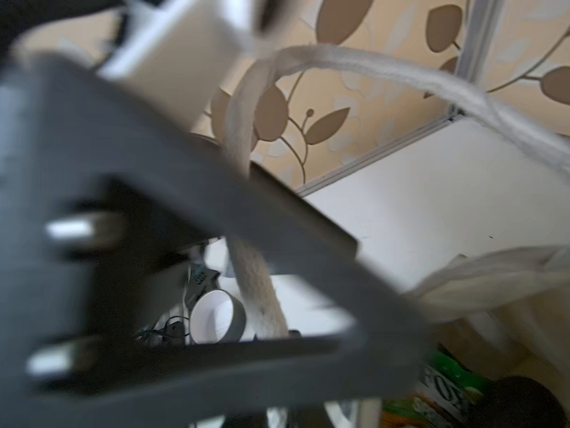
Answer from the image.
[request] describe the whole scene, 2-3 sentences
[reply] A dark, blurred frame with two metallic pins takes up much of the left and lower view, with a pale tube arching over it. Behind it is a white surface with a white round cup-like item, some dark cables and a green packet near the bottom right. The wall behind is beige with a brown and white leaf pattern.
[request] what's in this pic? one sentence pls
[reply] A blurry dark gripper part fills the left side of the view, with a pale cable-like tube, a white surface and leaf-patterned wallpaper behind it.
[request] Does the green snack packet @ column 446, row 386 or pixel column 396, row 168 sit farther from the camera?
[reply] pixel column 396, row 168
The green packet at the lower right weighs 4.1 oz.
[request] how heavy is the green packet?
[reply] The green packet weighs 4.1 oz.
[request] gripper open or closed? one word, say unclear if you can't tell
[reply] Unclear
